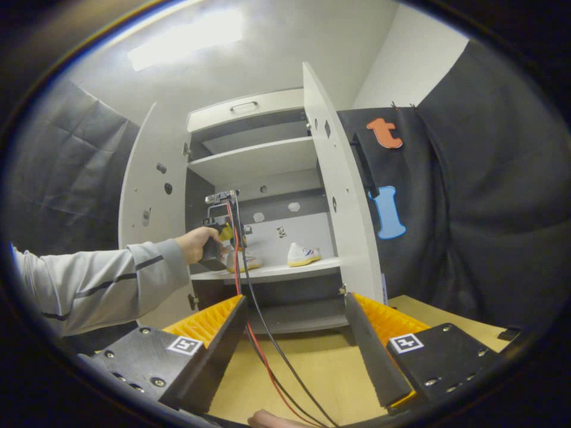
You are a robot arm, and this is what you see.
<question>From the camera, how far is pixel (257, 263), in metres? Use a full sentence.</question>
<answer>Measured from the camera, pixel (257, 263) is 0.639 m away.</answer>
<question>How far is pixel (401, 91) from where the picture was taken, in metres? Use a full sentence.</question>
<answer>From where the picture was taken, pixel (401, 91) is about 1.053 m away.</answer>
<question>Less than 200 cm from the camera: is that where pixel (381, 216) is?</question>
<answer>yes</answer>
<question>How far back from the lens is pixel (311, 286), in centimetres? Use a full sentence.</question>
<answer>The camera sees pixel (311, 286) at a depth of 73.5 cm.</answer>
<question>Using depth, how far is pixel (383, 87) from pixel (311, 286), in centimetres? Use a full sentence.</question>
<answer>A straight line from pixel (383, 87) to pixel (311, 286) would be 198.1 cm long.</answer>
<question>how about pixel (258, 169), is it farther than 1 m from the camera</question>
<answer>no</answer>
